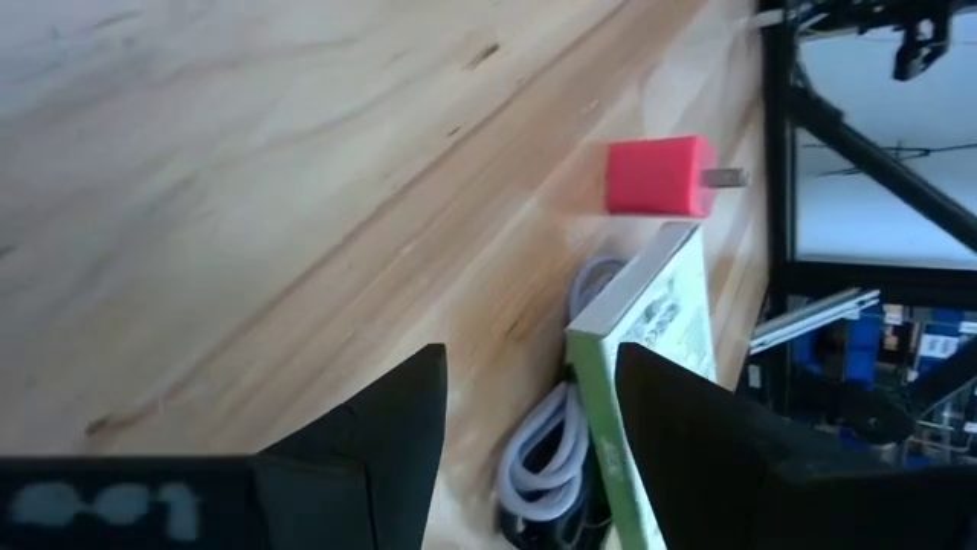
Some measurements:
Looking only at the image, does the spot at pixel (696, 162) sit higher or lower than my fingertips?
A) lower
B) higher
B)
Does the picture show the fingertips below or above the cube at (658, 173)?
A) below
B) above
A)
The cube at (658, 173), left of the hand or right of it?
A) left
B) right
B)
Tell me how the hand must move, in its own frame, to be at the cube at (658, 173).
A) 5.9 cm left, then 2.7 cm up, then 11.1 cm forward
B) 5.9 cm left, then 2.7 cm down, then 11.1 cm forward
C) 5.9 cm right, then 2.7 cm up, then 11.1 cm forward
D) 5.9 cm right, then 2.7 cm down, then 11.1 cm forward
C)
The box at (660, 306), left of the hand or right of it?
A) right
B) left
A)
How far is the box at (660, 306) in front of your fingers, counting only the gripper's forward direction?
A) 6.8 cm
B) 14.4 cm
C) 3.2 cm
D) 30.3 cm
A)
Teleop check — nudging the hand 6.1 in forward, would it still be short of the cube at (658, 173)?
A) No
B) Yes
A)
